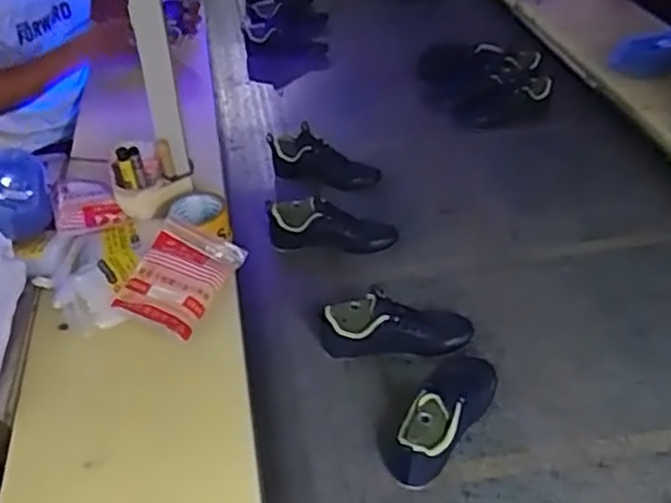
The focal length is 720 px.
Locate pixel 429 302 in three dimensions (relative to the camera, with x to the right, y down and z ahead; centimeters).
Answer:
(12.8, 7.0, 99.2)

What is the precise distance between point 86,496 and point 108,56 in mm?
954

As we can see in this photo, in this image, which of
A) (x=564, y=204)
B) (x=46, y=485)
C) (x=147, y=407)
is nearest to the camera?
(x=46, y=485)

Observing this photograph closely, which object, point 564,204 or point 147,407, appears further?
point 564,204

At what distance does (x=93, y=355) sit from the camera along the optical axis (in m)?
0.87

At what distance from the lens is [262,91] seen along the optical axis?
1.54 meters

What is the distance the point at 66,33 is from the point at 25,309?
0.76 meters

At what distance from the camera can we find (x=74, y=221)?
103.3cm

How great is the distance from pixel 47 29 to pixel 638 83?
125.4cm

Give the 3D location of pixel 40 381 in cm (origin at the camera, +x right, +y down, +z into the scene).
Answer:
(-35.3, 15.5, 83.9)

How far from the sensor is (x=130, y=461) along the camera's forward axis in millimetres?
752

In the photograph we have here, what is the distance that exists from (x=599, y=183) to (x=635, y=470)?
0.54m

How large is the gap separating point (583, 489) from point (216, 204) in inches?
23.34

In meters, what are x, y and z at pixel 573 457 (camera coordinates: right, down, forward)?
(0.265, 0.229, 0.816)

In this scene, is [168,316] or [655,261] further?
[655,261]

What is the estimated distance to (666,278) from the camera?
1.04 m

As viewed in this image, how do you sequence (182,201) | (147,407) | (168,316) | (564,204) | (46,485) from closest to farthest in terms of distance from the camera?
1. (46,485)
2. (147,407)
3. (168,316)
4. (182,201)
5. (564,204)

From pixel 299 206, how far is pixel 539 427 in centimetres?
46.3

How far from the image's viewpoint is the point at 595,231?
3.659ft

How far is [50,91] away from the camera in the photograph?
1494mm

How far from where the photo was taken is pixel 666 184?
123.1 cm

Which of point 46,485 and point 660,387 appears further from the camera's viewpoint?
point 660,387

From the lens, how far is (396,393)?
87.7 cm
